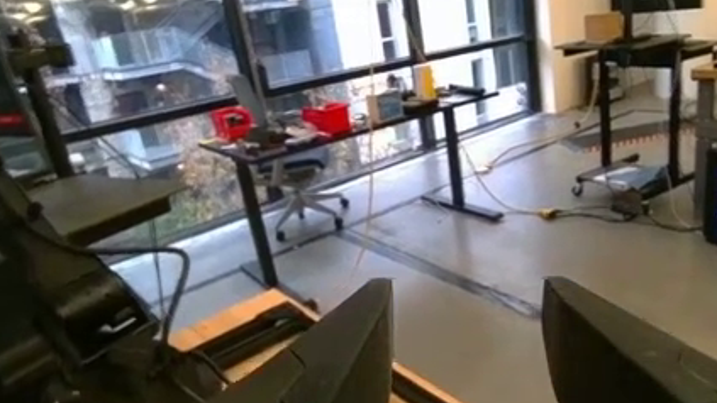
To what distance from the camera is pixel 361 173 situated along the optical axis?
4540mm

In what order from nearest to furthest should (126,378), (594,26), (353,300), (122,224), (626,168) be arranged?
1. (353,300)
2. (126,378)
3. (122,224)
4. (594,26)
5. (626,168)

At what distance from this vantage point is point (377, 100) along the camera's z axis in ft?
9.78

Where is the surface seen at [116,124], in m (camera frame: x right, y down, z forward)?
(-1.535, -0.495, 3.708)

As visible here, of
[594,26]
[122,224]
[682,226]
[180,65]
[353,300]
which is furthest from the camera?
[180,65]

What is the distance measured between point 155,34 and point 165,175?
36.52 inches

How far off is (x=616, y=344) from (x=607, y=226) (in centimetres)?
334.9

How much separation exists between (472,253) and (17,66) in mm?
2318

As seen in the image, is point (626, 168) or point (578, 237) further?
point (626, 168)

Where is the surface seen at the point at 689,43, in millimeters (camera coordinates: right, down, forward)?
(1907, -918, 2950)

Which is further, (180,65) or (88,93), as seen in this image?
(180,65)

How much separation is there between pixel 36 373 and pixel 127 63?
135.52 inches

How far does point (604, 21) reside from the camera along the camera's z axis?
3125 mm

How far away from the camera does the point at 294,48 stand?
4270 millimetres

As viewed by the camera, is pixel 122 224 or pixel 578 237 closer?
pixel 122 224

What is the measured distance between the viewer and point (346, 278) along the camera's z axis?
3059 millimetres

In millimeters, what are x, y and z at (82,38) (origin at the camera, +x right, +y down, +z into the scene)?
(-1676, -1003, 3566)

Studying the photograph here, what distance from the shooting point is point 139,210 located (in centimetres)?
132.5

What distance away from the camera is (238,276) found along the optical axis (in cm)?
323.9

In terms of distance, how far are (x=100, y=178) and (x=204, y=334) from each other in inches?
35.15

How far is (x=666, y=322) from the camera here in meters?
2.12

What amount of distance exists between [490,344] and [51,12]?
10.387 ft

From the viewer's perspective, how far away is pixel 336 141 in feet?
9.01
